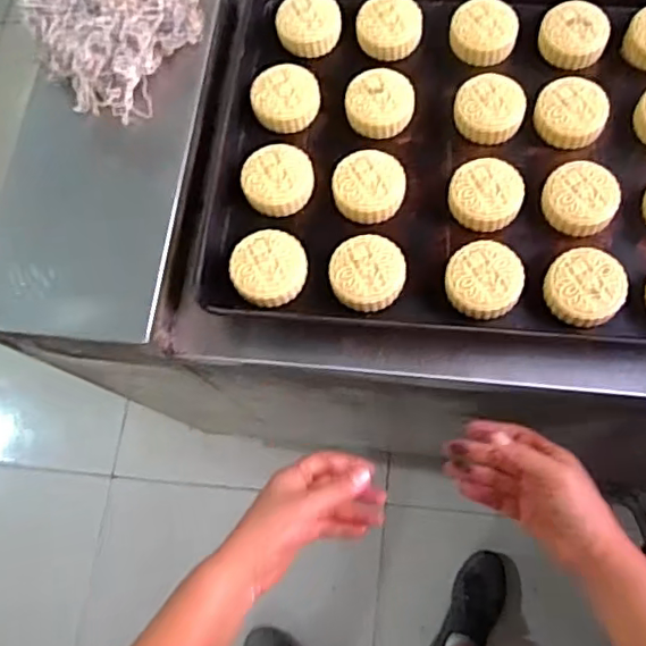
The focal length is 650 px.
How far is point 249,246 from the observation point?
59.9 cm

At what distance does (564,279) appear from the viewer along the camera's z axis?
1.822ft

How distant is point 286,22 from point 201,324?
0.33 meters

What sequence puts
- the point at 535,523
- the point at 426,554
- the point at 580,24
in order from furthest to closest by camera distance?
the point at 426,554, the point at 580,24, the point at 535,523

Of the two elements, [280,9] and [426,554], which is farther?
[426,554]

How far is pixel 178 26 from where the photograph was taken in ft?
2.13

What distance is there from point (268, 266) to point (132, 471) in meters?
1.06

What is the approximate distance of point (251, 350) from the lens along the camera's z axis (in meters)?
0.64

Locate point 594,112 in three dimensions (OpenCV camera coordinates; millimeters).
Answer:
(264, -204, 602)

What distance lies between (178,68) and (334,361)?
341 millimetres

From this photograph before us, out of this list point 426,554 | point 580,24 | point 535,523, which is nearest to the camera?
point 535,523

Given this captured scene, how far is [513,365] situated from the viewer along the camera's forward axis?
1.944 feet

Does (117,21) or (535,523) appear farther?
(117,21)

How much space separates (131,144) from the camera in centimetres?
65.6

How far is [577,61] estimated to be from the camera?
63.7 cm

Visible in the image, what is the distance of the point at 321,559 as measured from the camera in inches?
52.27

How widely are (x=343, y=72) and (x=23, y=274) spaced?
37.8 cm

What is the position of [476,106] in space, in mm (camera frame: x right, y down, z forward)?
(152, -214, 620)

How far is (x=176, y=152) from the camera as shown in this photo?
65.1cm

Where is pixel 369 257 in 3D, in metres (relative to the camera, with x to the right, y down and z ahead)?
(0.044, -0.061, 0.581)

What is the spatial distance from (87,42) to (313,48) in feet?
0.73

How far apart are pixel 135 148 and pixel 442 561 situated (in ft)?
3.50
